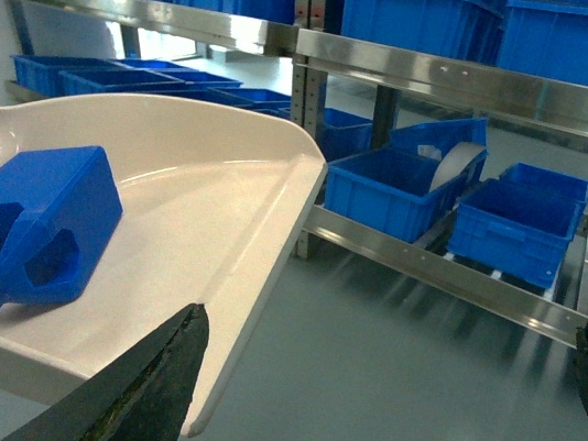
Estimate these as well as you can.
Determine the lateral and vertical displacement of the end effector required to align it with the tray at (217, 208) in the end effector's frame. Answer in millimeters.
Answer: 94 left / 76 down
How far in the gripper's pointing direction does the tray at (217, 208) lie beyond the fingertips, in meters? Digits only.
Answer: 0.174
